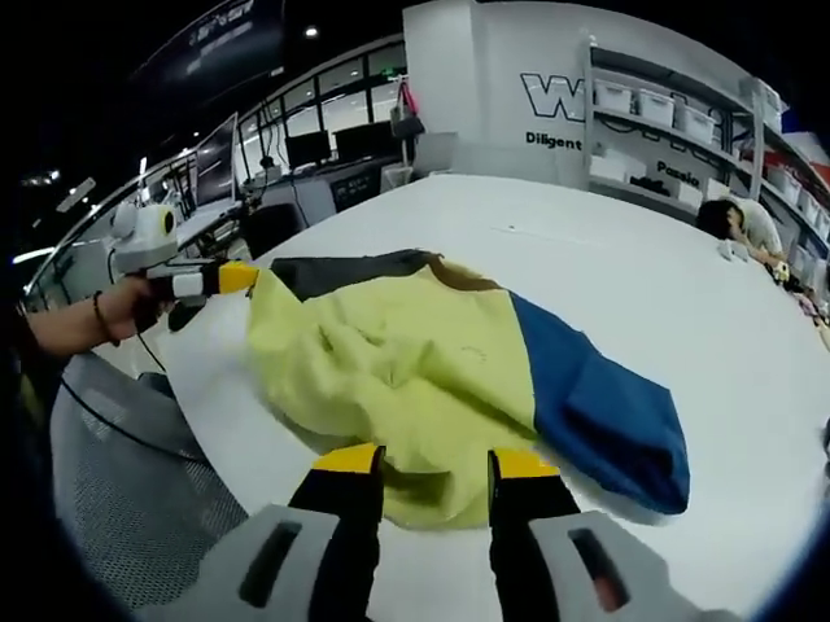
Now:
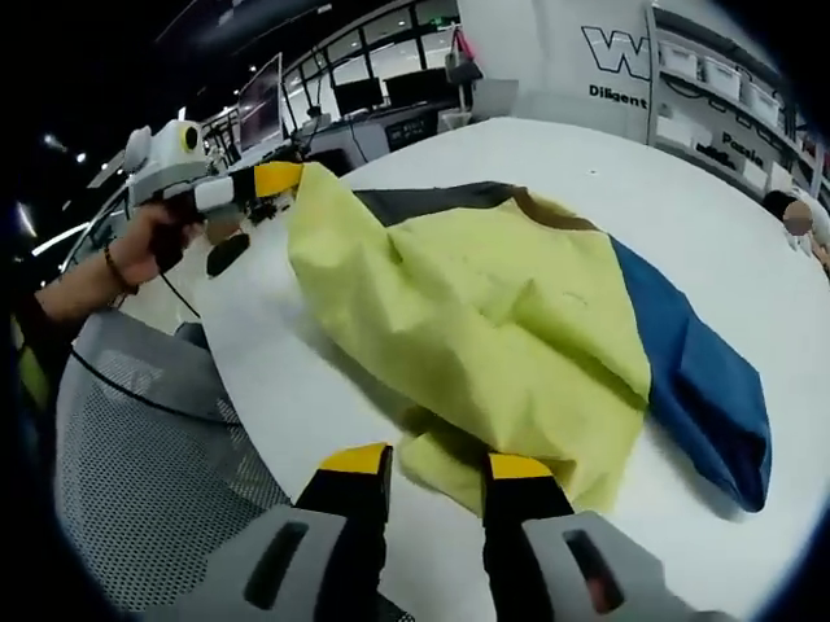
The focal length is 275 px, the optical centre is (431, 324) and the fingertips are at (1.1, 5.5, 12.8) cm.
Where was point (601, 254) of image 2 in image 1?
[501, 310]
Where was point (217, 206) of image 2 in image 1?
[189, 295]
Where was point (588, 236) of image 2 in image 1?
[491, 295]
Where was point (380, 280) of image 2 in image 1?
[310, 347]
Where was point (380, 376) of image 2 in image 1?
[312, 430]
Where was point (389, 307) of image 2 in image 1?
[317, 371]
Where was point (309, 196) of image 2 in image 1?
[261, 292]
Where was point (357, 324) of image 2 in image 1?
[293, 387]
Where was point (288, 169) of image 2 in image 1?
[246, 270]
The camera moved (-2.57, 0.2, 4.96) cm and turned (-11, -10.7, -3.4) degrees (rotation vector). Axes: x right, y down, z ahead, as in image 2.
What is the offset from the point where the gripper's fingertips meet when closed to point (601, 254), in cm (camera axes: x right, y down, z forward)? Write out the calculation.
In image 1: (501, 310)
Lens distortion: too large to triangulate
Estimated depth ≈ 20.8 cm
Right of the camera ≈ 15.3 cm
Down from the camera ≈ -6.3 cm
From the fingertips = (right, down, depth) - fingertips = (15.3, -6.3, 20.8) - (1.1, 5.5, 12.8) = (14.2, -11.8, 8.0) cm
If I closed now, would that point be between the fingertips? no
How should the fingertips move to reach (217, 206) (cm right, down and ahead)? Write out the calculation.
In image 1: (189, 295)
Lens distortion: too large to triangulate
Estimated depth ≈ 14.1 cm
Right of the camera ≈ -15.7 cm
Down from the camera ≈ -8.7 cm
From the fingertips = (right, down, depth) - fingertips = (-15.7, -8.7, 14.1) - (1.1, 5.5, 12.8) = (-16.8, -14.2, 1.3) cm
If I closed now, would that point be between the fingertips? no
